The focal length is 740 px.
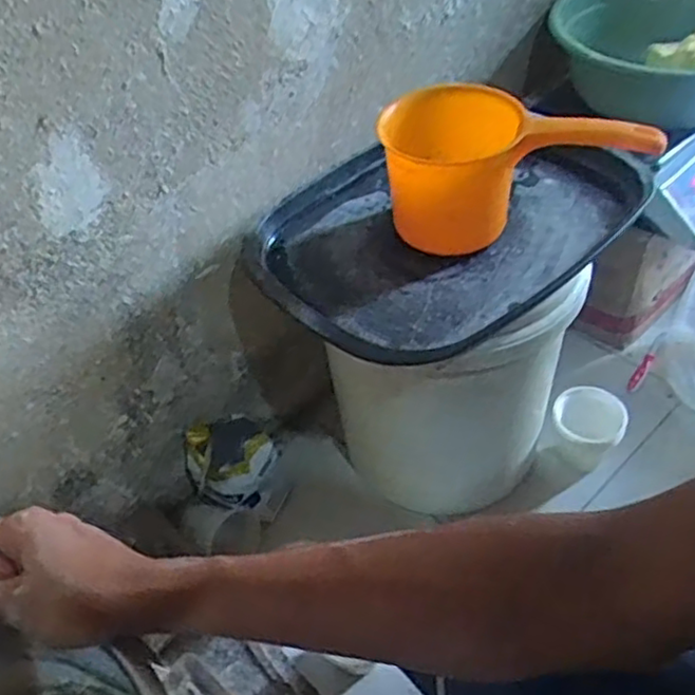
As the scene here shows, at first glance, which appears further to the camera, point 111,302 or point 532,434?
point 532,434

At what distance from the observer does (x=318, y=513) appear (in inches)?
38.52

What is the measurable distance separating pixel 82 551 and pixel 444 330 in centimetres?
37.9

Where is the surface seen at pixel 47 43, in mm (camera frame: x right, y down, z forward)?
(-241, -243, 589)

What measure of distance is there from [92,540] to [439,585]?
19.8cm

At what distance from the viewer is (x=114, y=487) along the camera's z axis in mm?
860

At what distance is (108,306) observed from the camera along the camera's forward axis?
0.742 meters

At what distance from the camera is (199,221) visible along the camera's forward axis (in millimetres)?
772

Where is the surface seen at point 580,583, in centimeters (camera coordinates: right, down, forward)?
(11.1, 11.2, 34.9)

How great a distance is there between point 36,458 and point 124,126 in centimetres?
35.4

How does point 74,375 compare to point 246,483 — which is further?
point 246,483

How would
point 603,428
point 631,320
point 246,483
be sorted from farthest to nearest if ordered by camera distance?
point 631,320, point 603,428, point 246,483

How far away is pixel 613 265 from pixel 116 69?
2.418ft

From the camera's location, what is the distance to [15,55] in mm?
576

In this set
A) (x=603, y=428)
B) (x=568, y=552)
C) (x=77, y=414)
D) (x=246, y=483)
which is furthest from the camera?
(x=603, y=428)

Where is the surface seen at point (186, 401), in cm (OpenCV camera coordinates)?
(-19.5, 6.6, 89.0)

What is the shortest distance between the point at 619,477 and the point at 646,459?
54 mm

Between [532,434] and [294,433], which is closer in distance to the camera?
[532,434]

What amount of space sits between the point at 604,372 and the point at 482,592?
868 millimetres

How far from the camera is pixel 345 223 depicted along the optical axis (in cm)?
80.0

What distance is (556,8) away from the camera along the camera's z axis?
0.982 metres

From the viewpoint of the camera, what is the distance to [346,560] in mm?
385

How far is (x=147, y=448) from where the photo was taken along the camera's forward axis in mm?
875
